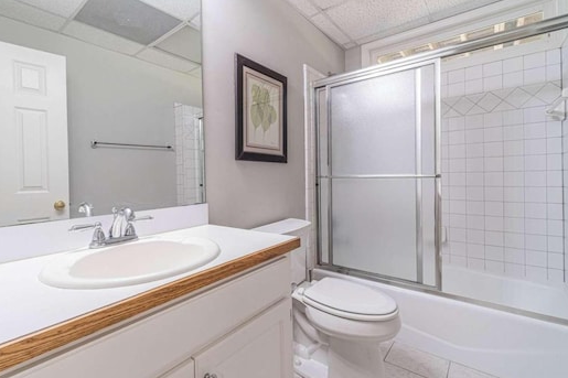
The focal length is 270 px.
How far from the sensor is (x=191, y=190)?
1.22 metres

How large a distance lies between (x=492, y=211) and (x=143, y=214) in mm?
2496

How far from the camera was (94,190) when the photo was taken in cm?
91

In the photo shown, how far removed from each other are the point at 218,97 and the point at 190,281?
3.35 feet

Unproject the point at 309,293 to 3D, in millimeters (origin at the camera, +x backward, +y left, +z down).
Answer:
(-1403, -119, 531)

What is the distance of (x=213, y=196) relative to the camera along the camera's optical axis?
1331 mm

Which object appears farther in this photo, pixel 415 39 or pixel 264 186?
pixel 415 39

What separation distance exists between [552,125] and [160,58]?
2522 mm

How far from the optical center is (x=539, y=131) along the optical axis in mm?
2056

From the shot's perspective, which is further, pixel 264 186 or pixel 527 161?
pixel 527 161

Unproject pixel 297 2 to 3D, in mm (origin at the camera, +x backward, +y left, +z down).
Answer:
(-1804, -79, -1269)

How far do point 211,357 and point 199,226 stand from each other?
65 cm

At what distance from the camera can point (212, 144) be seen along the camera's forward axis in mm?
1321

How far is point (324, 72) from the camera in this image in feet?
7.40

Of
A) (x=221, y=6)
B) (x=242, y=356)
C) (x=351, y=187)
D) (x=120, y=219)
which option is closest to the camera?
(x=242, y=356)

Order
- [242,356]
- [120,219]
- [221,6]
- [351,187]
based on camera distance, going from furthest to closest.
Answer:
[351,187] > [221,6] > [120,219] > [242,356]

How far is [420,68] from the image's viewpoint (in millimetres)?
1715

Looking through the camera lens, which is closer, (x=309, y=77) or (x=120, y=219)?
(x=120, y=219)

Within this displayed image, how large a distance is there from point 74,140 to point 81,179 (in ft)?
0.44

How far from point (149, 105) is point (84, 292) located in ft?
2.66

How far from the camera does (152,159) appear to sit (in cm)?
109

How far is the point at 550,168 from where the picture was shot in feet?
6.66

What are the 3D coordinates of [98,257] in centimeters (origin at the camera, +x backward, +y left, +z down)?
(-78, 57, 21)
